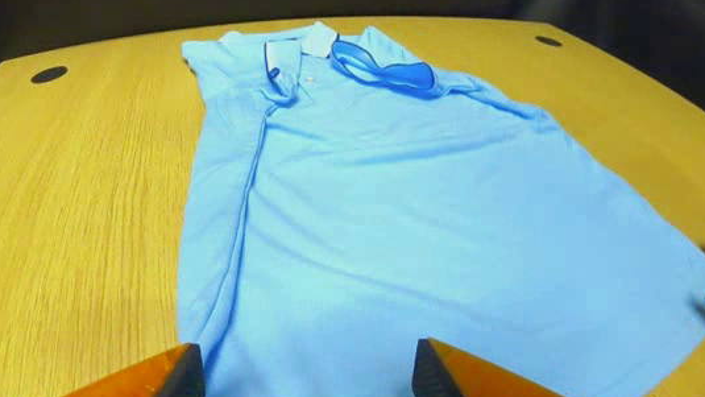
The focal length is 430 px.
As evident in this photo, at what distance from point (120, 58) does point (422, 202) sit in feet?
1.540

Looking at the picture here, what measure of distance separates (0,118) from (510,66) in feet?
2.214

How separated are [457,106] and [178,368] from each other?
1.278 feet

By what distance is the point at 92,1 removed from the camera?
0.492 m

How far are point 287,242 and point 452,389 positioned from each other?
159mm

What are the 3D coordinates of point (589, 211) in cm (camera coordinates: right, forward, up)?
(18.8, 29.7, -1.3)

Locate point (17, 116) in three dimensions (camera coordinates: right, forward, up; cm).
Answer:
(-37.8, 36.0, 10.3)

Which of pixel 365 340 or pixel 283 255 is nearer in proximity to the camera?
pixel 365 340

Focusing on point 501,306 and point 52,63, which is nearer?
point 501,306

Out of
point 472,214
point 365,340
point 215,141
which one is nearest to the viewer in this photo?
point 365,340

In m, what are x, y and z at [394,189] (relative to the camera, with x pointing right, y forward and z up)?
(0.031, 0.302, 0.007)

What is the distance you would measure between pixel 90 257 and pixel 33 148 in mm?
188

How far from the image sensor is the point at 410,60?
0.504 m

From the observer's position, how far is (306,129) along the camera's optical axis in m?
0.359

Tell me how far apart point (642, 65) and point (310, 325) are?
3.124ft

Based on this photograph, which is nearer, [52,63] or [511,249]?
[511,249]

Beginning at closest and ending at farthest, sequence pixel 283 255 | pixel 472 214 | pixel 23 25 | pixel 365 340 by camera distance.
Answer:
pixel 365 340 → pixel 283 255 → pixel 472 214 → pixel 23 25

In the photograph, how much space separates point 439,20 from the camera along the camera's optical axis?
709 millimetres

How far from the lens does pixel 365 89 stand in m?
0.438

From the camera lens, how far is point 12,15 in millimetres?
439

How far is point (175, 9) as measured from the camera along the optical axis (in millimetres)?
559

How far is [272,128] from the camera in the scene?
36.0 centimetres

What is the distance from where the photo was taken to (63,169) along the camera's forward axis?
0.966 feet
